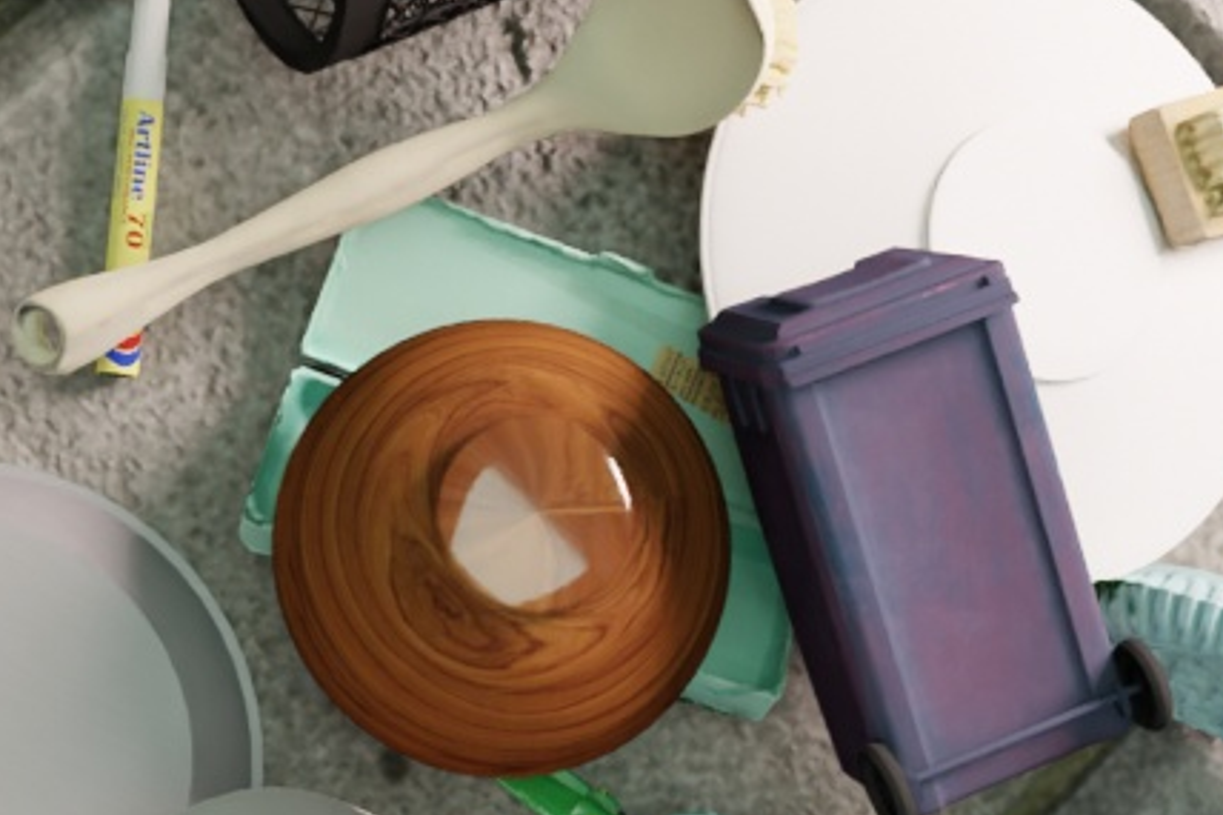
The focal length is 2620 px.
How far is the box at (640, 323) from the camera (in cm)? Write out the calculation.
Edges: (260, 454), (790, 636)
Actual size ≈ 18.6 cm
Apparent size = √((790 - 260)² + (636 - 454)²) = 560 px
Distance from the camera = focal length · actual size / apparent size = 2620 · 18.6 / 560 = 87.0 cm
